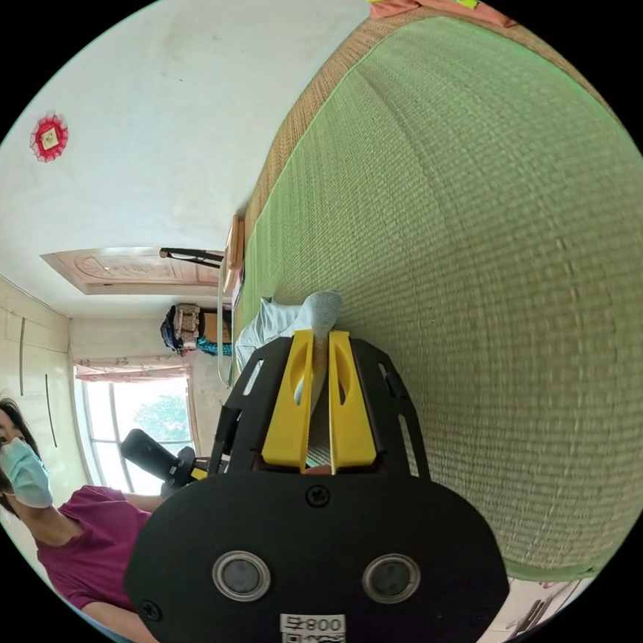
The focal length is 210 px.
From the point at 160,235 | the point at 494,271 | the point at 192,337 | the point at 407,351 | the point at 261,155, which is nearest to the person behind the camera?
the point at 494,271

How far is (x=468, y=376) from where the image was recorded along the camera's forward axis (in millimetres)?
161

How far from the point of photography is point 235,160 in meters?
0.888

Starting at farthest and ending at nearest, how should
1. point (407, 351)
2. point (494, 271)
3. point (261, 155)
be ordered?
point (261, 155), point (407, 351), point (494, 271)

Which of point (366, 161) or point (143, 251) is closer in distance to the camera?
point (366, 161)

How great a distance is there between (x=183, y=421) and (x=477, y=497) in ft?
16.350

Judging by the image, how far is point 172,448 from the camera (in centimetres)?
331.8

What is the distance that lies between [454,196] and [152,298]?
3707 mm

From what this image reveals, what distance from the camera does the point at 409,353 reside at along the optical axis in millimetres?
223

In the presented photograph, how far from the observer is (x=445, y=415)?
175 millimetres

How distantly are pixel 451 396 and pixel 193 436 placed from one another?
4934mm

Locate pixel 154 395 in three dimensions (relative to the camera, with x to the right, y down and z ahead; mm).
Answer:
(-3467, 1446, 3326)

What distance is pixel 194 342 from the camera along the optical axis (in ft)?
10.030

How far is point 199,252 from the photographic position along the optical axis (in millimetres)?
1751

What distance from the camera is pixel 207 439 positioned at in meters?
3.620

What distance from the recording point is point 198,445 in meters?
3.505

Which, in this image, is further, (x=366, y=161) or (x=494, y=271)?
(x=366, y=161)

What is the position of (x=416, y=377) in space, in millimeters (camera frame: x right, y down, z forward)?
(105, 60, 211)

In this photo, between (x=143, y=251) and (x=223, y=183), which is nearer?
(x=223, y=183)

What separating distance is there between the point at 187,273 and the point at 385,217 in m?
2.813

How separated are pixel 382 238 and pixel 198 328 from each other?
11.650 feet

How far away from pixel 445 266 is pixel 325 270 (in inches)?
9.48

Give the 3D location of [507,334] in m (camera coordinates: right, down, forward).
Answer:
(0.155, 0.007, 0.133)
